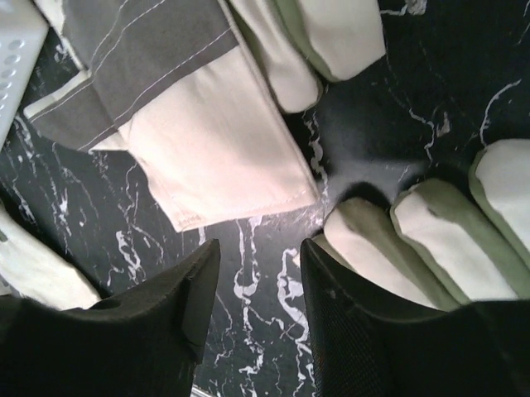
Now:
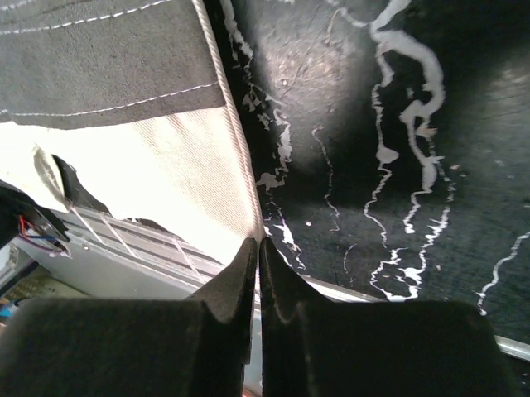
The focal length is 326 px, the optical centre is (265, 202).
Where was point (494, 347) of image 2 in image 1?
on the gripper
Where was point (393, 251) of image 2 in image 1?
out of view
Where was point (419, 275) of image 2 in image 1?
out of view
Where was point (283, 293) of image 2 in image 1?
on the gripper
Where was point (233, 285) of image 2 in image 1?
on the gripper
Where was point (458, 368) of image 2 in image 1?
on the gripper
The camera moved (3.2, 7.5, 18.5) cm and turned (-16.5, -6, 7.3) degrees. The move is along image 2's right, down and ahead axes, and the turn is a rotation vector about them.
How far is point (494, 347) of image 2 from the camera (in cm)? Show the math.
Same point in image 1: it moves with the camera, so can't triangulate
Estimated depth ≈ 3.1 cm
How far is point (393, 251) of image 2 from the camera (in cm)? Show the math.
Same point in image 1: out of view, so can't triangulate
Estimated depth ≈ 14.8 cm
